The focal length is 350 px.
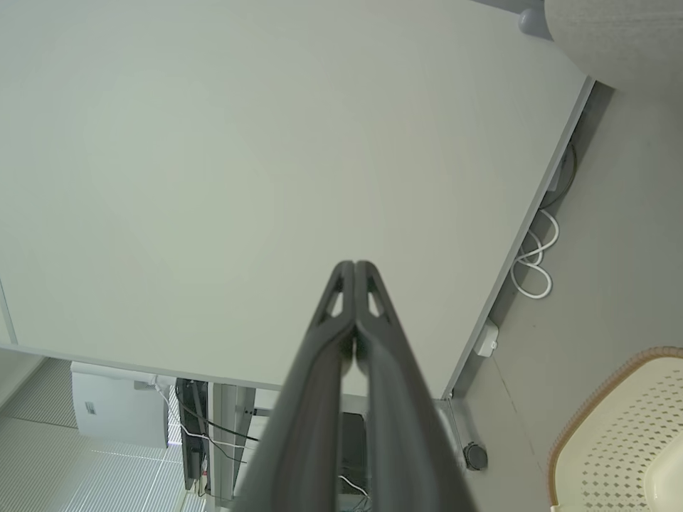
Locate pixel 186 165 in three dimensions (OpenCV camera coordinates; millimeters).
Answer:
(-301, -177, 687)

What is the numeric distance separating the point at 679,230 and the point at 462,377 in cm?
73.8

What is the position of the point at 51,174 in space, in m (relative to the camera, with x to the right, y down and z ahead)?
(-0.570, -0.160, 0.690)

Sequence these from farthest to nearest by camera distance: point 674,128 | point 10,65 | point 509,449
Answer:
point 509,449 → point 10,65 → point 674,128

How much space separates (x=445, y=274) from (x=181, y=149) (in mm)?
617

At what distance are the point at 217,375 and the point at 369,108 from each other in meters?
0.784

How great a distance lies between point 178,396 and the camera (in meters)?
1.075

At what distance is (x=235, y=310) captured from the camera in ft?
2.814

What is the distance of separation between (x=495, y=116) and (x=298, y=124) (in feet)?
1.222

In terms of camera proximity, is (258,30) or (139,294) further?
(139,294)

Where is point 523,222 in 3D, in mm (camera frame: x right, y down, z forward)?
(399, -73, 744)

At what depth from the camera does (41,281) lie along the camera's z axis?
0.815 meters

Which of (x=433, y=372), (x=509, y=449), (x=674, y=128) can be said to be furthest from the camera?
(x=433, y=372)

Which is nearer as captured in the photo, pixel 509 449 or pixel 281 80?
pixel 281 80

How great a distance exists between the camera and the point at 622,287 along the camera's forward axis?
55.5cm

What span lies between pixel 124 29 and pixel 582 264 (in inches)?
36.35

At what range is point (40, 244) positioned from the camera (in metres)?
0.770

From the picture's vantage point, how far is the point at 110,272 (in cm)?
80.4

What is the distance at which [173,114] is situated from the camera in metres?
0.642

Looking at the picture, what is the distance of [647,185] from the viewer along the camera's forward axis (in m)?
0.536

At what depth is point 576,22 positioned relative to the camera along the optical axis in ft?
0.952

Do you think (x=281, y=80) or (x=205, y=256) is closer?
(x=281, y=80)

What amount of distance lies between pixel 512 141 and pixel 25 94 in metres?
0.901
